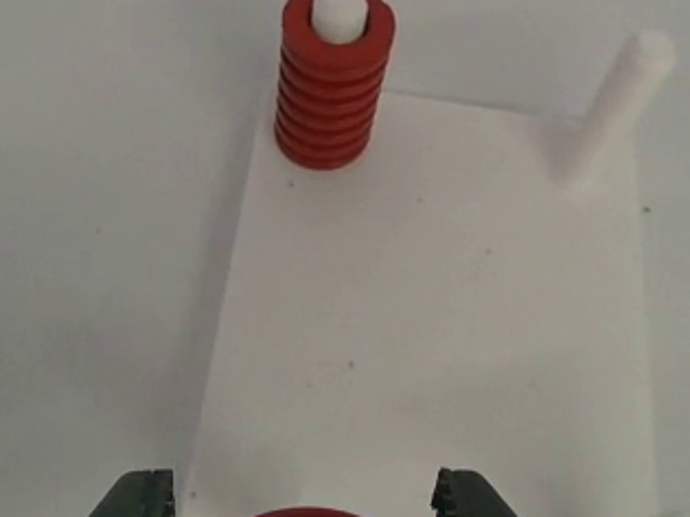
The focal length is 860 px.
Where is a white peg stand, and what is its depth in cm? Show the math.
Pixel: (430, 312)
Edge pixels: (227, 290), (643, 301)
Span in pixels = sqrt((643 - 227)^2 + (301 - 290)^2) = 416 px
Physical span: about 11.8 cm
Distance from the camera = focal length * physical span / span in pixels = 860 * 11.8 / 416 = 24.4 cm
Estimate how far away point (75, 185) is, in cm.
26.5
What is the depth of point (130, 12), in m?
0.30
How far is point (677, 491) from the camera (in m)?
0.23
